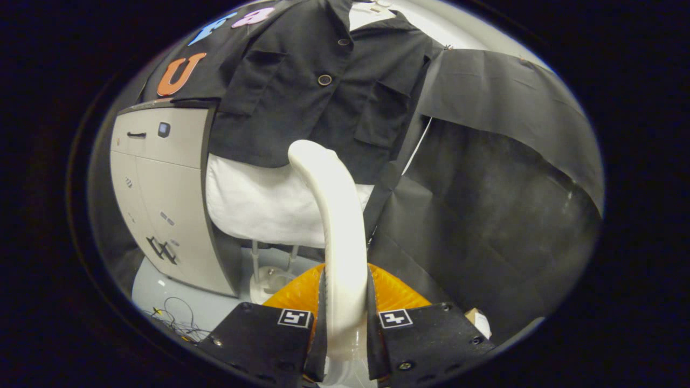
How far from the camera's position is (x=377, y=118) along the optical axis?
0.307 meters

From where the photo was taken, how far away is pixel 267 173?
0.283 metres

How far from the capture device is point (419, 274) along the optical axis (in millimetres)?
754

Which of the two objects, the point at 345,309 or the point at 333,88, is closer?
the point at 345,309

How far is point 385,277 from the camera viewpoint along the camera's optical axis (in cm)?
11.0

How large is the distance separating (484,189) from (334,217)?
67.3 centimetres

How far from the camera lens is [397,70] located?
258 mm

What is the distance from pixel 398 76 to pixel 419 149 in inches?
26.55

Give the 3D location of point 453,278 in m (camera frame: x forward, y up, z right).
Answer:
(0.586, -0.420, 0.459)

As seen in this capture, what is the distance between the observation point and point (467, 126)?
0.566 meters

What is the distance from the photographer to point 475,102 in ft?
1.560

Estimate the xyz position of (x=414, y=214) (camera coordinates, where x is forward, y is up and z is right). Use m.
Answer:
(0.864, -0.108, 0.337)

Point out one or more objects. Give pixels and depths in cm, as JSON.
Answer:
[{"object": "curved white plastic steamer handle", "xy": [337, 215], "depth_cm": 12.5}, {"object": "dark button-front shirt", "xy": [318, 102], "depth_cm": 25.5}, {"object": "white padded form", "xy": [259, 202], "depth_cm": 29.8}]

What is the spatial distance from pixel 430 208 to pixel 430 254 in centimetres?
25.9

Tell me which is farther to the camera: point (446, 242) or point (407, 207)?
point (407, 207)

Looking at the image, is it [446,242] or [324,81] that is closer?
[324,81]

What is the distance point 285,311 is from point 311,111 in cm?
30.5

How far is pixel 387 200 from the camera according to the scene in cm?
103.2
